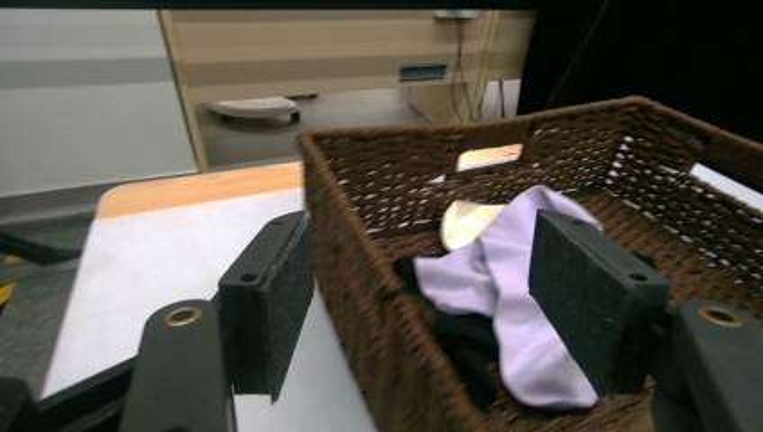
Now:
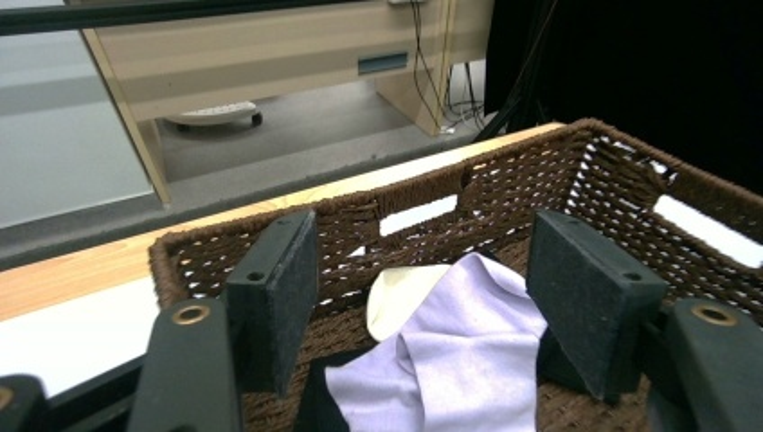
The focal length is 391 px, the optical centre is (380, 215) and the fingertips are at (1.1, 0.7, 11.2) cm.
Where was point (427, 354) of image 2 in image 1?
[498, 255]
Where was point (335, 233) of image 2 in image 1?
[425, 157]
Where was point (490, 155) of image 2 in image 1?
[553, 113]
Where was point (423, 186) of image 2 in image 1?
[499, 129]
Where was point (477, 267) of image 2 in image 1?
[541, 197]
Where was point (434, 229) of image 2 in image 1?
[500, 172]
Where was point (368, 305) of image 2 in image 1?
[442, 225]
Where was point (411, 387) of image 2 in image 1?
[484, 279]
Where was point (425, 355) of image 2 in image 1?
[497, 256]
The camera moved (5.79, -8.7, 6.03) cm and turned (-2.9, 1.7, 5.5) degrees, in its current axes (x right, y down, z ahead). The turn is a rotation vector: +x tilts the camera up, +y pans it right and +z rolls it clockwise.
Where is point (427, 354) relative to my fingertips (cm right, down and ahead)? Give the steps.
Match in image 1: (498, 255)
Lens distortion: small
With the camera's turn undone = (498, 255) rotated by (2.9, -1.7, -5.5) degrees = (487, 224)
Shift in y = 224 - 354 = -130 px
Pixels from centre = 224 - 215 = 9 px
Depth = (focal length · move down - pixels from centre · move ahead) / shift = (391 · (-8.7) - 9 · 6.03) / (-130) = (-3401.7 - 54.27) / (-130) = -3455.97 / (-130) = 26.6 cm
Right of the camera = (x - centre x) · depth / focal length = (427 - 380) · 26.6 / 391 = 3.2 cm
Down from the camera = (y - centre y) · depth / focal length = (354 - 215) · 26.6 / 391 = 9.5 cm
Offset = (right, down, depth) - fingertips = (3.2, 9.5, 26.6) - (1.1, 0.7, 11.2) = (2.1, 8.8, 15.4) cm
If I closed now, would that point be between the fingertips? no
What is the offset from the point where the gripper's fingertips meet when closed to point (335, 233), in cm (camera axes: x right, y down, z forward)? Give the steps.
Match in image 1: (425, 157)
Lens distortion: small
With the camera's turn undone = (425, 157) rotated by (2.9, -1.7, -5.5) degrees = (407, 133)
Shift in y = 133 - 233 = -100 px
Pixels from centre = 133 - 215 = -82 px
Depth = (focal length · move down - pixels from centre · move ahead) / shift = (391 · (-8.7) - (-82) · 6.03) / (-100) = (-3401.7 - (-494.46)) / (-100) = -2907.24 / (-100) = 29.1 cm
Right of the camera = (x - centre x) · depth / focal length = (335 - 380) · 29.1 / 391 = -3.3 cm
Down from the camera = (y - centre y) · depth / focal length = (233 - 215) · 29.1 / 391 = 1.3 cm
Offset = (right, down, depth) - fingertips = (-3.3, 1.3, 29.1) - (1.1, 0.7, 11.2) = (-4.4, 0.6, 17.9) cm
If I closed now, would that point be between the fingertips? no
